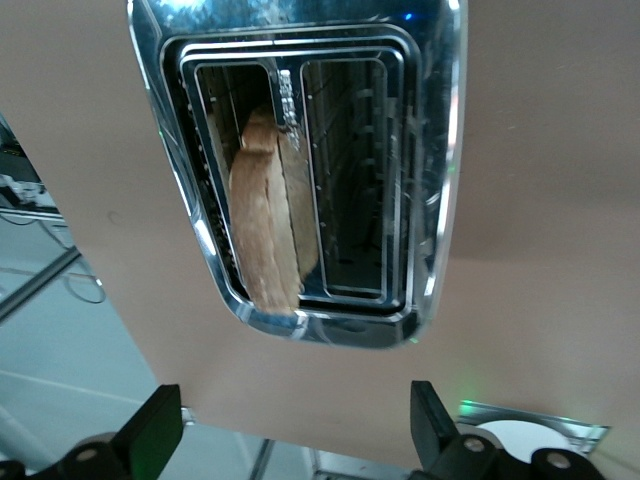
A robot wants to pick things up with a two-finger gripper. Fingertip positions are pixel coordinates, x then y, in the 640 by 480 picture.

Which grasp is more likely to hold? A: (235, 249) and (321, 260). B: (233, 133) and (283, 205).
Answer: A

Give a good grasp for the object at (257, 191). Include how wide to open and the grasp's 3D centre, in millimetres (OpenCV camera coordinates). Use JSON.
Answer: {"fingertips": [[229, 228], [321, 237]], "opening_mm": 51, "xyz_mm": [-26, -6, 205]}

